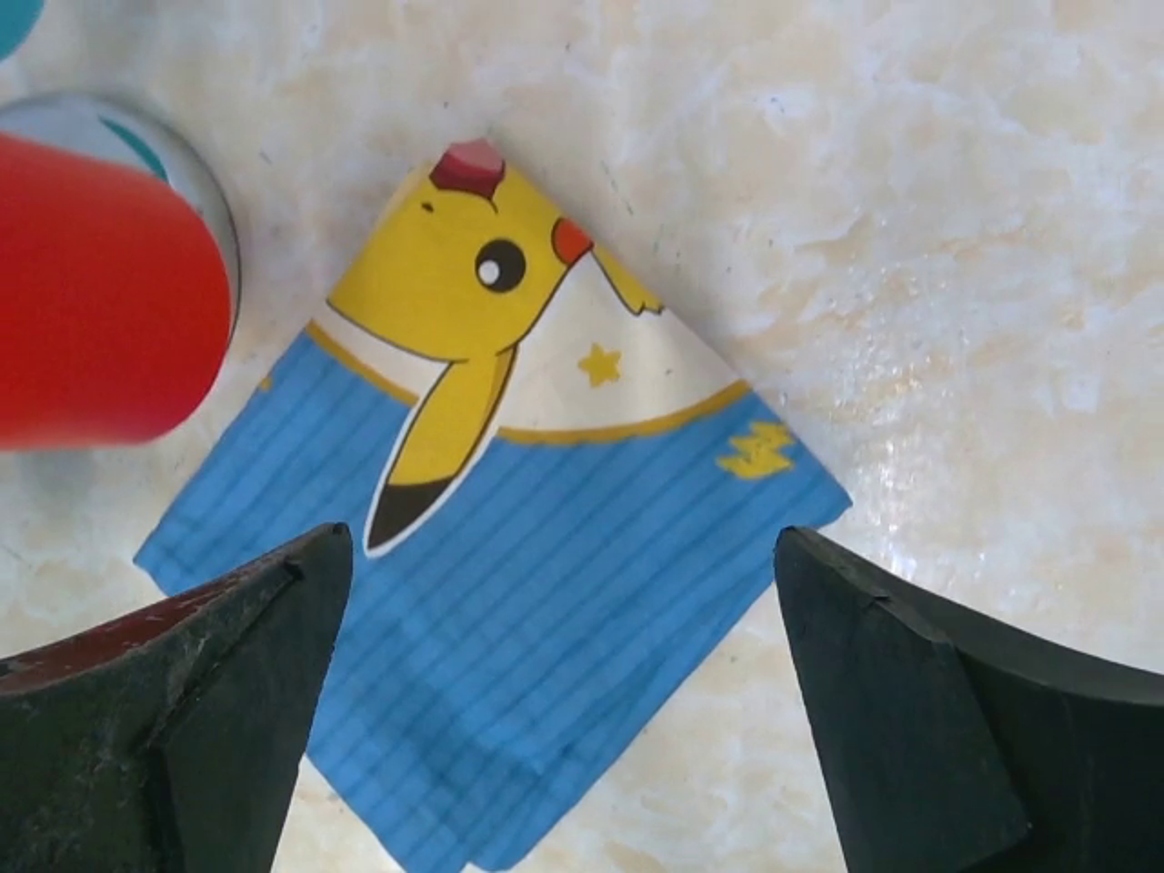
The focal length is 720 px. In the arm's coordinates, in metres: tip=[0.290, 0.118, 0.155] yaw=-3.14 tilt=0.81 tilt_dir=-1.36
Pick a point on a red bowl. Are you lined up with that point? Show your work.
Red bowl: pixel (91, 291)
Going straight down, the gripper lands at: (639, 468)
Error right in the picture ≈ -0.114 m
Error up in the picture ≈ 0.053 m
Picture right, in the arm's axes = (cos(yaw), sin(yaw)) = (cos(-3.14), sin(-3.14)) = (-1.000, -0.002)
Picture up, in the arm's axes = (-sin(yaw), cos(yaw)) = (0.002, -1.000)
Move = error right * picture right + error up * picture up = -0.114 * (-1.000, -0.002) + 0.053 * (0.002, -1.000) = (0.114, -0.053) m
New position = tip + move = (0.290, 0.118) + (0.114, -0.053) = (0.404, 0.065) m
Distance to move = sqrt(0.114^2 + (-0.053)^2) = 0.126 m
Lined up (within 0.02 m)? 0.126 >= 0.02, so no
